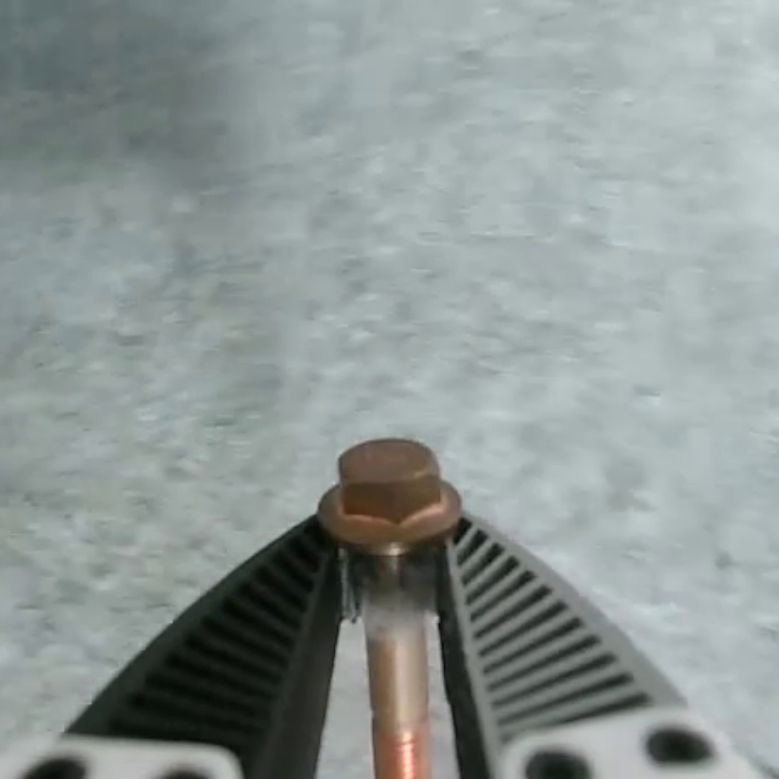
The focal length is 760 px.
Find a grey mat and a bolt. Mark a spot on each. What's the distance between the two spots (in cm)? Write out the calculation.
Grey mat: pixel (635, 253), depth: about 22.1 cm
Bolt: pixel (392, 490), depth: about 11.4 cm
Difference across the image: about 8.7 cm
Depth difference = 22.1 - 11.4 = 10.7 cm
Distance = sqrt(difference across the image^2 + depth difference^2) = sqrt(8.7^2 + 10.7^2) = 13.8 cm
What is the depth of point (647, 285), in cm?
22.2
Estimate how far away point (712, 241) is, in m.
0.224
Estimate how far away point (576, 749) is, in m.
0.074
